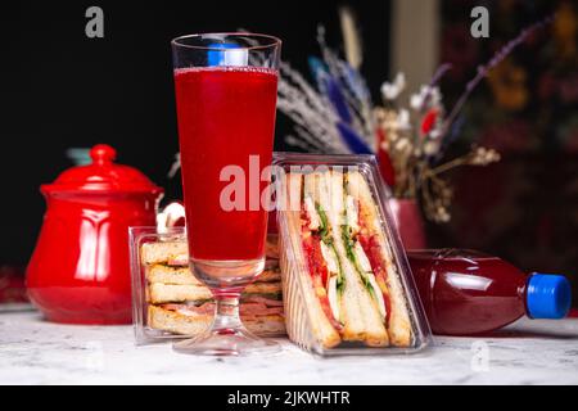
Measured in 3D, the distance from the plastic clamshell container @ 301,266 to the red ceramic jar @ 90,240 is 19 centimeters.
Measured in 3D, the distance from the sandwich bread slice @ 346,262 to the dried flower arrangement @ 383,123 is 41 centimeters.
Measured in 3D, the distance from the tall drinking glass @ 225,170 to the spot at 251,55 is 7 centimeters.
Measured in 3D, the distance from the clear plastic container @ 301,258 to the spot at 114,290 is 17 centimeters.
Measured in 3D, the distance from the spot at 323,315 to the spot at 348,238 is 8 centimeters.
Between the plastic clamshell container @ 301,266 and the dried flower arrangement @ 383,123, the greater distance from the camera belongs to the dried flower arrangement.
